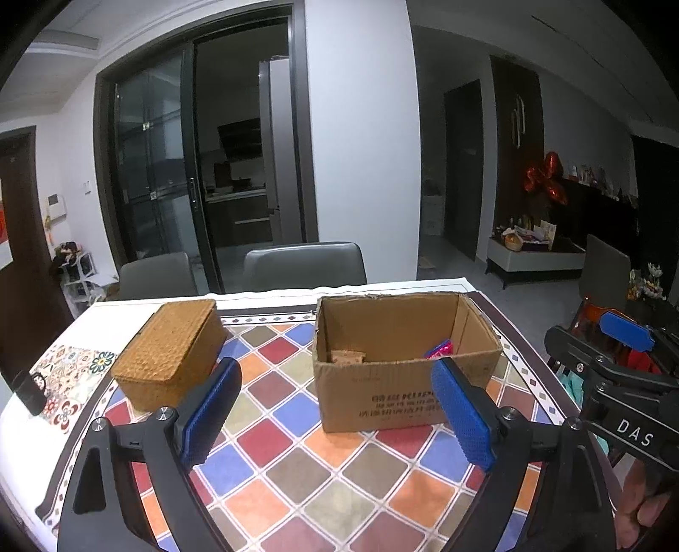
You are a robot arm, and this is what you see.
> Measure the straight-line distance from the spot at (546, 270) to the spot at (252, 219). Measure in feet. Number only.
11.7
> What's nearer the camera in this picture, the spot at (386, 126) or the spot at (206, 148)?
spot at (386, 126)
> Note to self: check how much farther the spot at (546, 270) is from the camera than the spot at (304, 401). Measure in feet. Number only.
5.4
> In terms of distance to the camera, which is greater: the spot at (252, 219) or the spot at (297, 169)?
spot at (252, 219)
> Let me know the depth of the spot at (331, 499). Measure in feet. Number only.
0.8
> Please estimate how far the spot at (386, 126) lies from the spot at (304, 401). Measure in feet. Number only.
4.4
